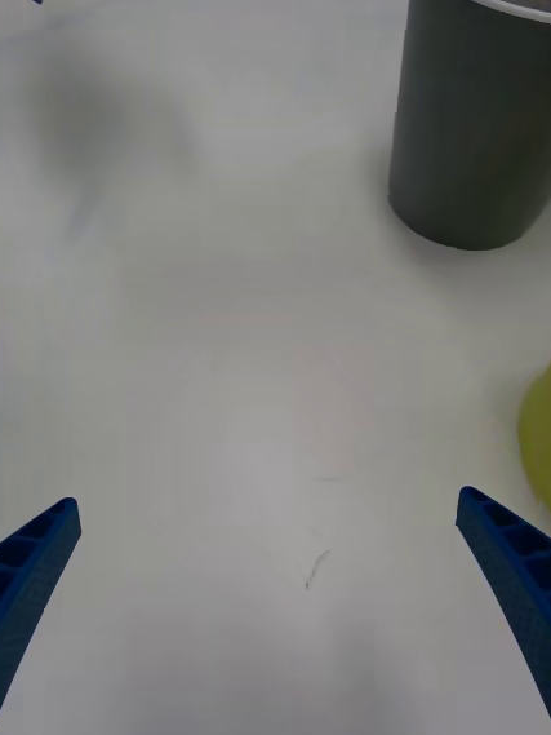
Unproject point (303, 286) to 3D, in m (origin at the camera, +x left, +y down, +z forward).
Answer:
(-0.026, -0.076, 0.477)

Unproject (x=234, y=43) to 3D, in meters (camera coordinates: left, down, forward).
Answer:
(0.054, -0.425, 0.655)

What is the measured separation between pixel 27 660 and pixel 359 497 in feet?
0.821

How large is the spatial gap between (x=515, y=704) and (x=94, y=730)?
0.266 m

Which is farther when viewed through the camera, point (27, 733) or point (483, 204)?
point (483, 204)

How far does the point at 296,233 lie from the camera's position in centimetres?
50.7

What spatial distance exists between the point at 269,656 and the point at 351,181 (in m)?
0.451

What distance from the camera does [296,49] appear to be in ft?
2.134

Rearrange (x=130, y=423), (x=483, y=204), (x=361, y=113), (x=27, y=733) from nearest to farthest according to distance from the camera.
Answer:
(x=27, y=733), (x=130, y=423), (x=483, y=204), (x=361, y=113)

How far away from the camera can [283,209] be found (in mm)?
522

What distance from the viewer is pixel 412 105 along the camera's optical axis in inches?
16.29

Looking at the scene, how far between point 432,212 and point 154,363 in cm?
29.1

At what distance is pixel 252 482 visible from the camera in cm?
38.7

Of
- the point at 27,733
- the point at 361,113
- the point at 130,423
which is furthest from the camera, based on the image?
the point at 361,113

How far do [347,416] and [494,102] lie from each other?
9.91 inches

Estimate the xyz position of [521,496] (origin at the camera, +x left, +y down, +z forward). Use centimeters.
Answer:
(-18.8, 9.8, 38.8)

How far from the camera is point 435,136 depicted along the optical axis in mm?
407

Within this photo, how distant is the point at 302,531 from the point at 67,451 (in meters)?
0.190

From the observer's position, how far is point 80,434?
398 millimetres

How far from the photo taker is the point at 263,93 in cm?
60.8

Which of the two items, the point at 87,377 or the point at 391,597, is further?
the point at 87,377

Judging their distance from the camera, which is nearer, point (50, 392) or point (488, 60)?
point (488, 60)

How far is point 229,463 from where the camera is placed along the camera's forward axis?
0.393m
